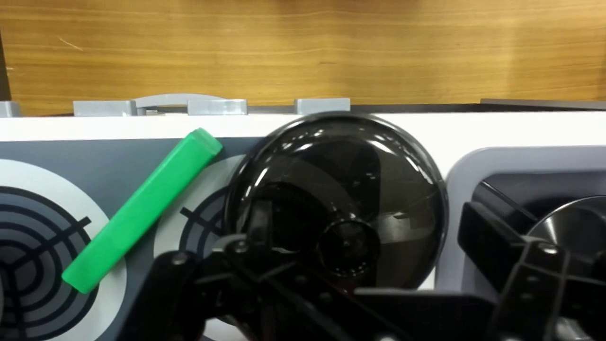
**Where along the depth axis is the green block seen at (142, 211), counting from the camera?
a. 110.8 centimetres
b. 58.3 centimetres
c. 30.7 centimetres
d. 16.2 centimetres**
d

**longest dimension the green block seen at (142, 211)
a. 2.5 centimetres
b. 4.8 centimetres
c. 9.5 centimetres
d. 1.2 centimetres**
c

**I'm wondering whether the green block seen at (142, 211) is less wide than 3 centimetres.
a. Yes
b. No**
a

